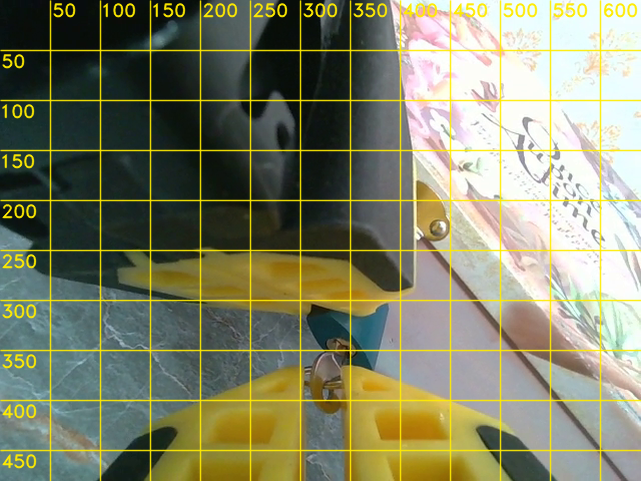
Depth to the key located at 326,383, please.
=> About 9.0 centimeters.
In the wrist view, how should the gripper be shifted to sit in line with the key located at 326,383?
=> 0.0 centimeters left and 0.3 centimeters up.
